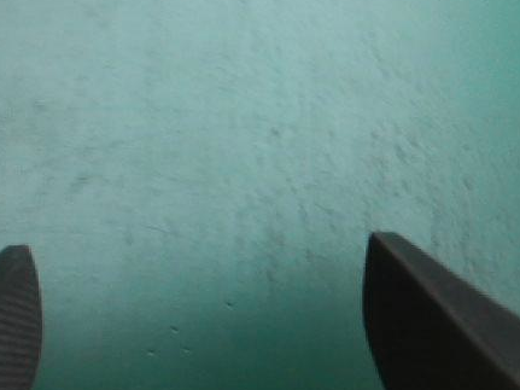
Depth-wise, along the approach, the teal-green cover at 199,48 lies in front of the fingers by 22.2 centimeters.
